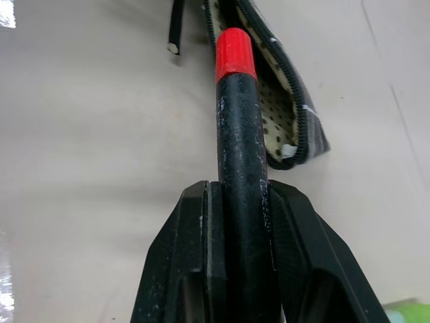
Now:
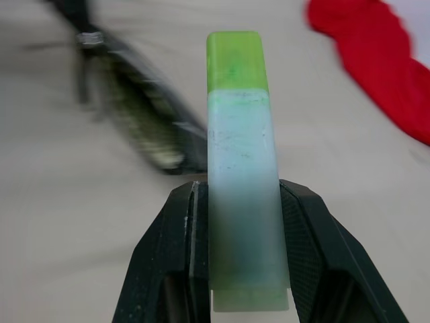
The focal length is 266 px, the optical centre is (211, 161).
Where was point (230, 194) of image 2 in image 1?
moved
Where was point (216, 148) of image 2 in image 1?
moved
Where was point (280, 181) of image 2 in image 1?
on the gripper
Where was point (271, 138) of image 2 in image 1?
moved
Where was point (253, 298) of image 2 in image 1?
moved
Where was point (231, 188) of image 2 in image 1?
moved
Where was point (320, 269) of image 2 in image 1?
on the gripper
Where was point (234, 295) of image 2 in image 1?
moved
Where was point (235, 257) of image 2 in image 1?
moved
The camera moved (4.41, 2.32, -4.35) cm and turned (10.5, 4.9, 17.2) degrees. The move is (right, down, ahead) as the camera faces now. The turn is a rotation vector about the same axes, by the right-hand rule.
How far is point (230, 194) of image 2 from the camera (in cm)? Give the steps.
Same point in image 1: it moved, so can't triangulate
Depth by eye ≈ 8.7 cm
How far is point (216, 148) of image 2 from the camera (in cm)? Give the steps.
Same point in image 1: it moved, so can't triangulate
Depth by eye ≈ 9.4 cm
